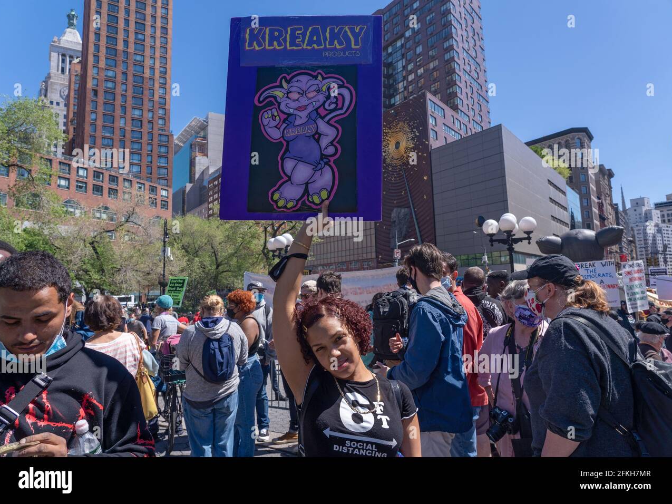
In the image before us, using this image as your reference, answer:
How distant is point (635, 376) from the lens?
1.95m

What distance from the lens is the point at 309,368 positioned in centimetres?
201

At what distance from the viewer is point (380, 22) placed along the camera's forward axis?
285 cm

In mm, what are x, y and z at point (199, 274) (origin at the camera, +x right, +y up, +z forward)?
(-12171, -2039, 35333)

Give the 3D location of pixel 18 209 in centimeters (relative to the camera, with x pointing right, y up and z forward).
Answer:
(-2115, 287, 2638)

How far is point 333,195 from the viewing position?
2.60m

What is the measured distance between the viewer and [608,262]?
680 centimetres

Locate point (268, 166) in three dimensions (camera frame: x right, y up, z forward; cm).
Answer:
(-46, 58, 269)

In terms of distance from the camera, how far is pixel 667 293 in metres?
12.4

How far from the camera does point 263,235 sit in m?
33.5

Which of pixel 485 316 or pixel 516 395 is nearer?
pixel 516 395

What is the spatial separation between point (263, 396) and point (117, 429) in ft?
15.4

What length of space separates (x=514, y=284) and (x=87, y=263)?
34.9 m

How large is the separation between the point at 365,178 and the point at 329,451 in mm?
1614

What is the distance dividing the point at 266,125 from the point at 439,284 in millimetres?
1771

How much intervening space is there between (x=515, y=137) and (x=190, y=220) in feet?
152

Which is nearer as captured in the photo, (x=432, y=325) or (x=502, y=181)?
(x=432, y=325)

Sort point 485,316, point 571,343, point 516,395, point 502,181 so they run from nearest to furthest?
point 571,343
point 516,395
point 485,316
point 502,181

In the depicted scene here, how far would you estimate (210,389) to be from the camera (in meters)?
4.02

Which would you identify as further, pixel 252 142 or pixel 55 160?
pixel 55 160

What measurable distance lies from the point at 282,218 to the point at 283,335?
30.6 inches

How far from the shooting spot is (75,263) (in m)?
30.1

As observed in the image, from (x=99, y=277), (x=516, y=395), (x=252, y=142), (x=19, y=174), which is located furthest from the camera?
(x=99, y=277)
